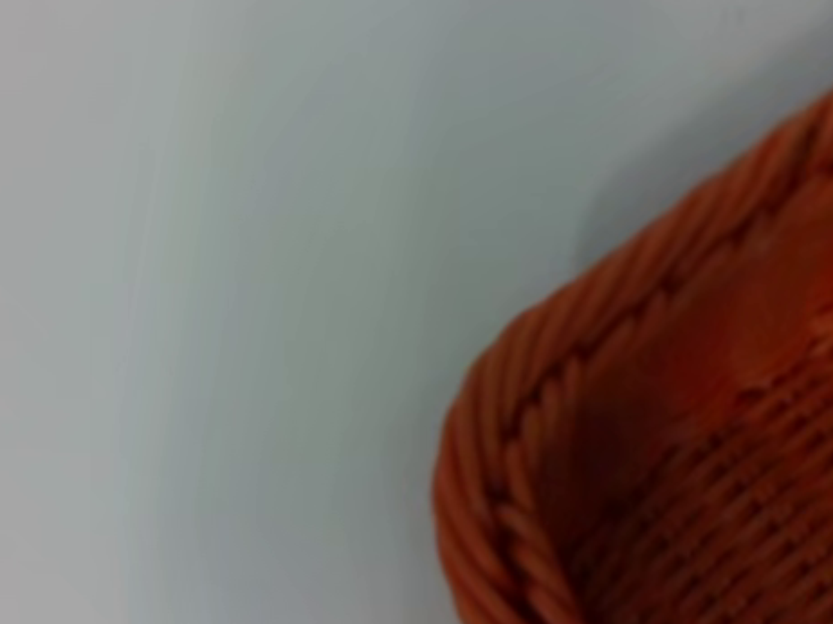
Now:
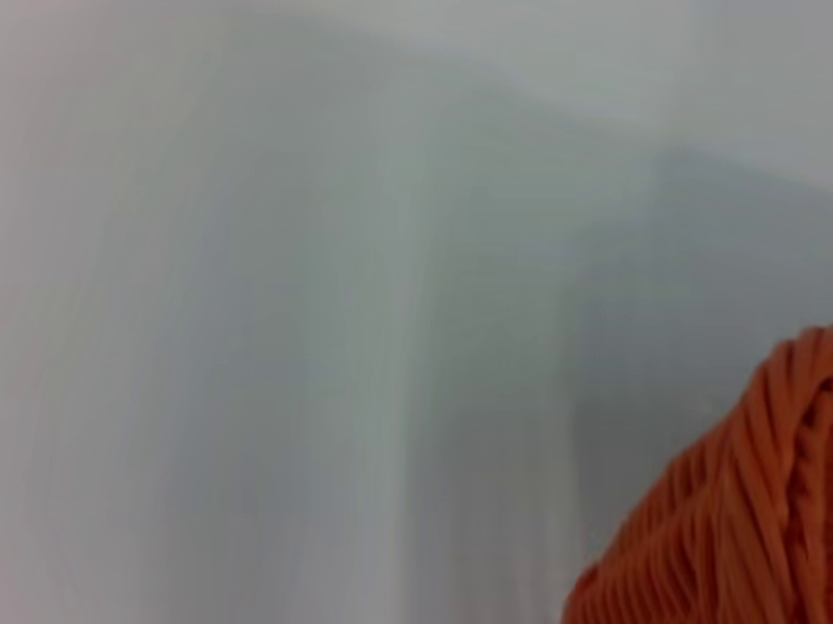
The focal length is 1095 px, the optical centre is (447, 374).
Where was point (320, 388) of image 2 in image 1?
[600, 89]
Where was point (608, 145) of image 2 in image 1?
out of view
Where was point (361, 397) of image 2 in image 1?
[649, 103]
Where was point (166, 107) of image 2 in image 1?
out of view
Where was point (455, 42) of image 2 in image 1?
out of view
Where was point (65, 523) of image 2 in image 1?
[307, 210]
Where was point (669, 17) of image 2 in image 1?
out of view
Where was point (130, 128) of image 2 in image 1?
out of view
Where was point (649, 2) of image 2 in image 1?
out of view
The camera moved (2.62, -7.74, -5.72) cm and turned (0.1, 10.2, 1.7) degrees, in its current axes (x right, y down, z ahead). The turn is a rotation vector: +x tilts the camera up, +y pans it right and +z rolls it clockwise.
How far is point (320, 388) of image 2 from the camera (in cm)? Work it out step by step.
Same point in image 1: (600, 89)
Lens distortion: small
Without the rotation = (600, 89) rotated by (-0.1, -10.2, -1.7) degrees = (396, 92)
Parallax in y = 92 - 388 = -296 px
Pixels from centre = 92 - 374 = -282 px
Depth = (focal length * move down - pixels from centre * move ahead) / parallax = (1095 * (-7.74) - (-282) * (-5.72)) / (-296) = (-8475.3 - 1613.04) / (-296) = -10088.34 / (-296) = 34.1 cm
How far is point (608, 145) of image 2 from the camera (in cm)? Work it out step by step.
Same point in image 1: out of view, so can't triangulate
Estimated depth ~ 40.6 cm
